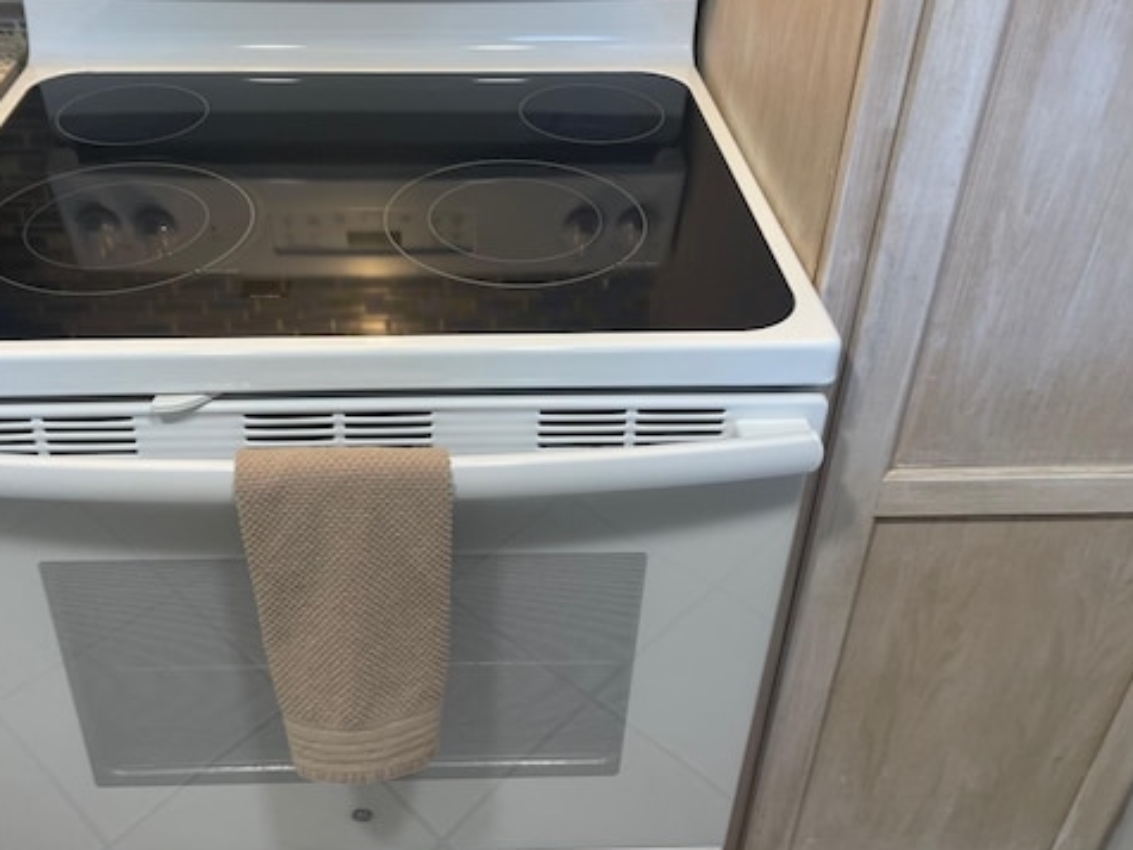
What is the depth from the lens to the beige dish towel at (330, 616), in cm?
84.3
